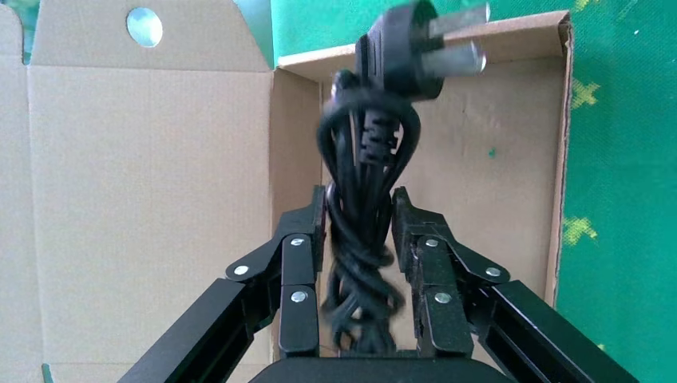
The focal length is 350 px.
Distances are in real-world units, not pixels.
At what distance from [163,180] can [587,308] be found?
271mm

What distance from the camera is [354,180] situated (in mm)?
141

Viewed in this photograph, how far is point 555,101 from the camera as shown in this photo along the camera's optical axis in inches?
7.60

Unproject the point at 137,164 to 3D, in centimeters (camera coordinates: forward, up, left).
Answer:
(23.0, 2.1, 13.4)

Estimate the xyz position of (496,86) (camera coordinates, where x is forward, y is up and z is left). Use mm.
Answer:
(211, 67, -96)

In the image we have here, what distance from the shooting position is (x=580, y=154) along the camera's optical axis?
19.1 cm

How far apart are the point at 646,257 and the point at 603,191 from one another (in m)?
0.04

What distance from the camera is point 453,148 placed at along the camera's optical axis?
0.23 metres

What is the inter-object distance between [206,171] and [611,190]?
0.24 meters

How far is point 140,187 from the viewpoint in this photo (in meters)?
0.23

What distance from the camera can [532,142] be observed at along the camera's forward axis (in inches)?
7.94

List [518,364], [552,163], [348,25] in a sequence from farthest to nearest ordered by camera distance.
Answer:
1. [348,25]
2. [552,163]
3. [518,364]

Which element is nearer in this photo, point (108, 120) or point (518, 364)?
point (518, 364)

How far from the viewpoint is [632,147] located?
0.18 metres

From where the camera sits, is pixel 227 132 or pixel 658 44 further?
pixel 227 132

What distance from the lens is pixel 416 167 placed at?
24.5 centimetres

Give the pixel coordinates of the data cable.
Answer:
[363, 199]
